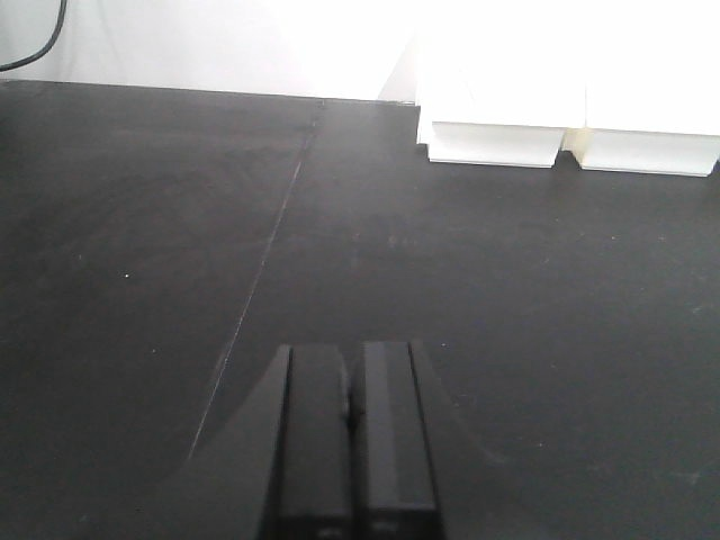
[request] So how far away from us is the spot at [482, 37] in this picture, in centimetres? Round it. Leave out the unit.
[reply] 71
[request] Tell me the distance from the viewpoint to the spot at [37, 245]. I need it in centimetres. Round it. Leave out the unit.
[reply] 43
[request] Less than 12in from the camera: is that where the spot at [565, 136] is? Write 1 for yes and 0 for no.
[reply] 0
